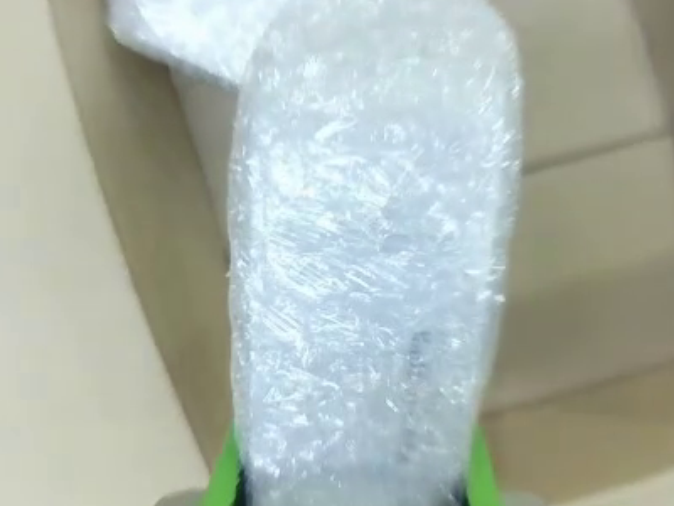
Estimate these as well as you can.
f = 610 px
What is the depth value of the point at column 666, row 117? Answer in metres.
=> 0.279 metres.
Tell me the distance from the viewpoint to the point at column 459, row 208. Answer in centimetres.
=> 10.6 centimetres.
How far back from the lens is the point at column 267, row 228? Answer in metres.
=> 0.110 metres.
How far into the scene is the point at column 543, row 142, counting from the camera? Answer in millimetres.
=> 291 millimetres.
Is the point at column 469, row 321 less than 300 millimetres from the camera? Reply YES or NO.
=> YES.
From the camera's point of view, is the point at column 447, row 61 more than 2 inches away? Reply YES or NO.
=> YES.
